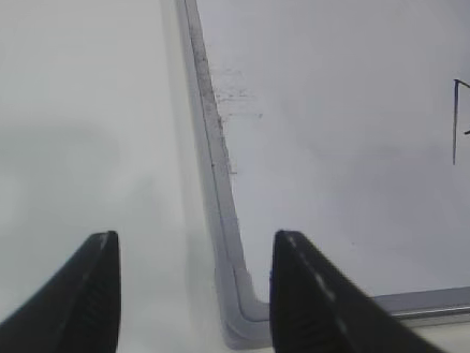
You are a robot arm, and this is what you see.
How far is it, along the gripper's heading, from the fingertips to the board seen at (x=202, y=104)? Around 281mm
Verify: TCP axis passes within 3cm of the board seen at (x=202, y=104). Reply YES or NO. NO
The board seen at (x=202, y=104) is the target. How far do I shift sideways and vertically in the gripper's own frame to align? Right: 8mm / down: 53mm
